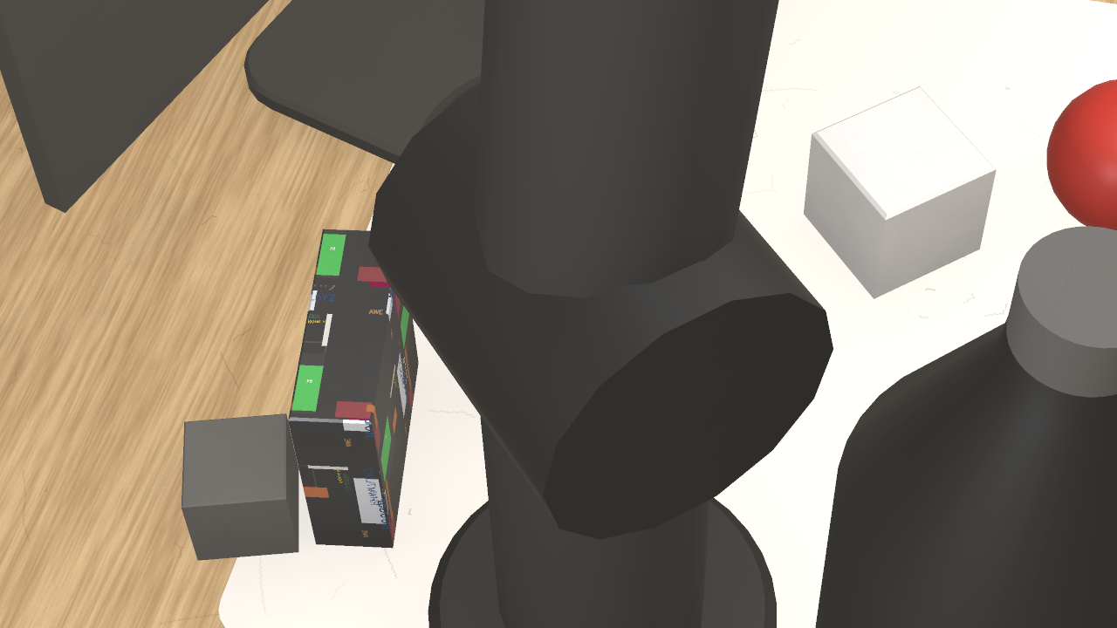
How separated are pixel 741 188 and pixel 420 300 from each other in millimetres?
94

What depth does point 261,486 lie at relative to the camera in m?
0.71

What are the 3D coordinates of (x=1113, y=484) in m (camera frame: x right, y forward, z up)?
(0.111, 0.421, -0.034)

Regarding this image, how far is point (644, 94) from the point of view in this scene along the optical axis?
45.5 centimetres

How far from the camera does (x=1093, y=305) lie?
40.1 cm

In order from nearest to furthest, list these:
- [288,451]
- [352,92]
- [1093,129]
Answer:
[288,451], [1093,129], [352,92]

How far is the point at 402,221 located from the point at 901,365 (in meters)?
0.29

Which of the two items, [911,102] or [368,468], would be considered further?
[911,102]

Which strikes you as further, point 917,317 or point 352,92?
point 352,92

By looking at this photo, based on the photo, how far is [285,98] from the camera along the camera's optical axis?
85.6 centimetres

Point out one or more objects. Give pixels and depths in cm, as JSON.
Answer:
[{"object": "box", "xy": [353, 396], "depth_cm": 68.0}]

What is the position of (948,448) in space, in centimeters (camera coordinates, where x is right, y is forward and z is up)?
(8.1, 43.5, -2.8)

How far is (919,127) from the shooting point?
2.573 feet

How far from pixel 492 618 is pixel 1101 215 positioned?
283 millimetres

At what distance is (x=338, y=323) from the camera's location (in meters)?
0.70

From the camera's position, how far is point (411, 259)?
54.4 centimetres

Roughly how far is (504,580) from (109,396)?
0.694 feet

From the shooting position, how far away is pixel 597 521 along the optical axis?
539mm
